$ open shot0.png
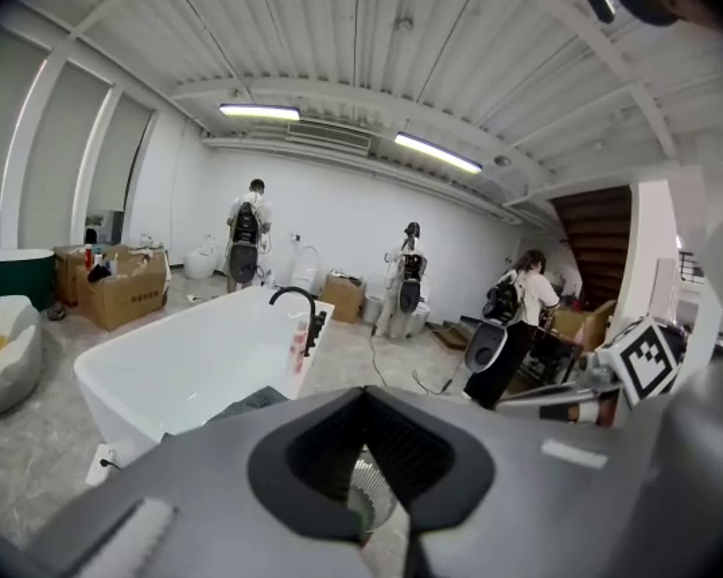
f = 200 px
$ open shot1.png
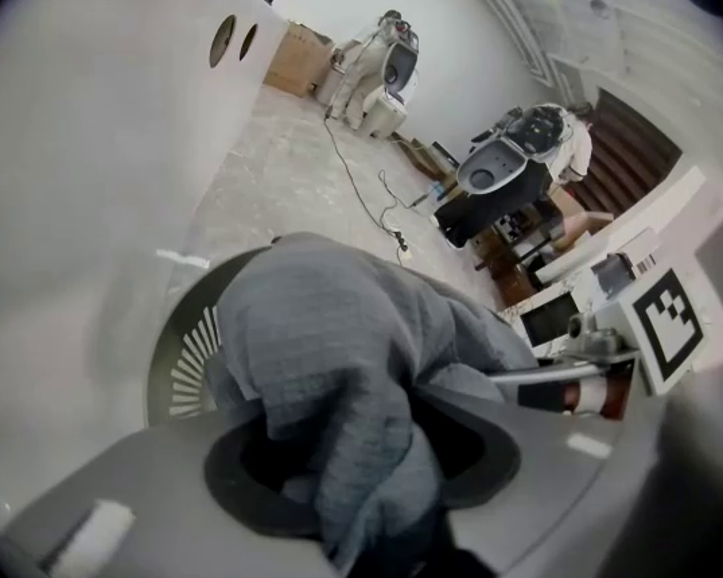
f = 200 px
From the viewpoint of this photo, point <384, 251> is 3.0 feet away.
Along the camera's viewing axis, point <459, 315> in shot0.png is 12.4 feet out.
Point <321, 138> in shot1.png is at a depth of 3.9 feet.
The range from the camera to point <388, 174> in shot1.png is 5.0 feet.
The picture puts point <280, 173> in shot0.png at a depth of 10.6 feet.
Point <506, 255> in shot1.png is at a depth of 5.7 feet.
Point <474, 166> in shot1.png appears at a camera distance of 3.6 feet.
